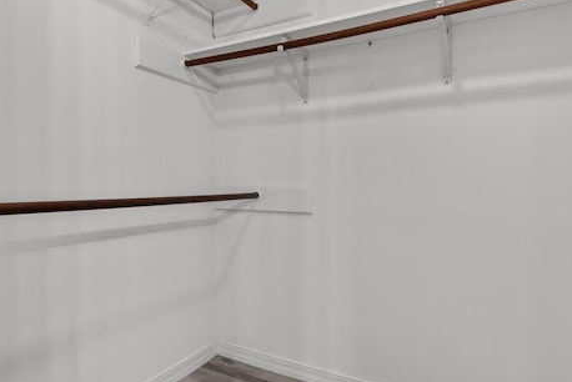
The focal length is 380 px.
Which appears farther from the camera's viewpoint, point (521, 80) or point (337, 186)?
point (337, 186)

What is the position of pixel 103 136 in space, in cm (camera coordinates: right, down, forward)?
(-78, -23, 152)

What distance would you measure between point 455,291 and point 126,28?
1858mm

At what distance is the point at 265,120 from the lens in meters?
2.11

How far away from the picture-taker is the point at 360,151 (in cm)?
188

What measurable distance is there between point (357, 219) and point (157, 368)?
124 cm

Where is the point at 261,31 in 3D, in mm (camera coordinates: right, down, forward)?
(-144, -882, 2111)

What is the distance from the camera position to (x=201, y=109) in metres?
2.14

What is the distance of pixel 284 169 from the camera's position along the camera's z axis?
206cm

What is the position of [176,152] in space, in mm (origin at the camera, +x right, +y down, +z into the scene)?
(-581, -199, 1935)

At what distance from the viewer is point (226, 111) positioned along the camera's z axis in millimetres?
2231

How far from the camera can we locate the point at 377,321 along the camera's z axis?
6.03 ft

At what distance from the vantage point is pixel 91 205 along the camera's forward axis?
3.84 ft

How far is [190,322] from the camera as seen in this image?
202cm

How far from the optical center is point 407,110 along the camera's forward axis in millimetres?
1786

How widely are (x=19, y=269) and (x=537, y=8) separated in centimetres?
215

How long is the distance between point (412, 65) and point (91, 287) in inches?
66.8

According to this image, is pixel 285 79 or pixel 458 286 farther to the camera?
pixel 285 79

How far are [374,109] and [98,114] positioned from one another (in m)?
1.25

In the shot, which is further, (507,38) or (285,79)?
(285,79)

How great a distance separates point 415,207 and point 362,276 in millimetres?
411
